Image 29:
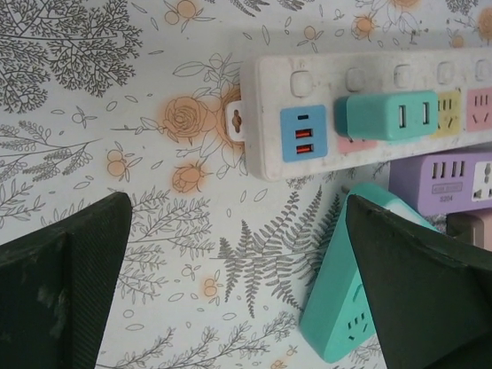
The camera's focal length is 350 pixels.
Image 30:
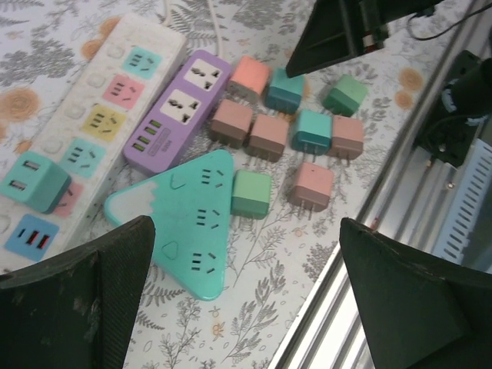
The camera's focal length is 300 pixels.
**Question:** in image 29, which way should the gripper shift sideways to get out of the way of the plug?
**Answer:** left

